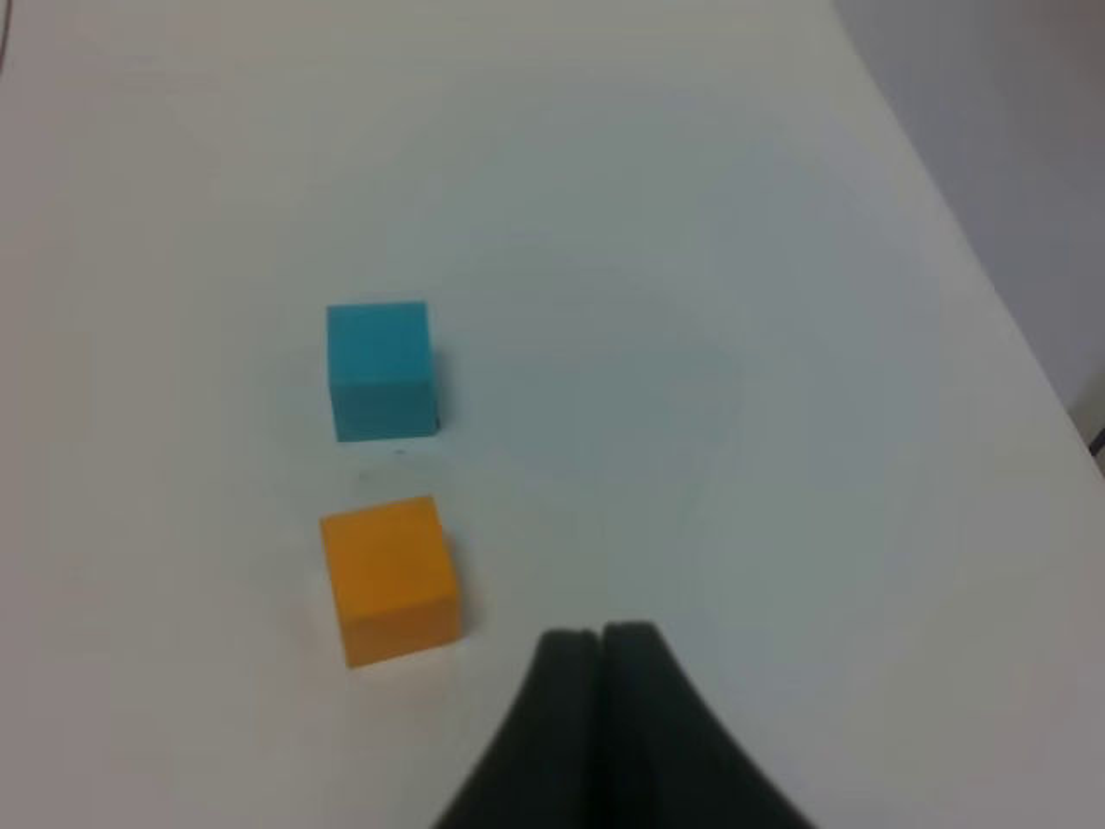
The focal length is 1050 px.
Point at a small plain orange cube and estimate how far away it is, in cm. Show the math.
Location: (397, 594)
Edges: (377, 506), (408, 651)
Size in the image = sqrt((408 - 377)^2 + (651 - 506)^2) = 148 px
True size ≈ 5.3 cm
Distance = focal length * true size / size in the image = 1050 * 5.3 / 148 = 37.6 cm
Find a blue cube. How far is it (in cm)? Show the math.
Location: (377, 344)
Edges: (376, 305), (386, 437)
Size in the image = sqrt((386 - 376)^2 + (437 - 305)^2) = 132 px
True size ≈ 5.5 cm
Distance = focal length * true size / size in the image = 1050 * 5.5 / 132 = 43.8 cm
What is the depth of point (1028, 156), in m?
0.53
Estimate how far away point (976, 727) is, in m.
0.38
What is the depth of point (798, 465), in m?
0.45
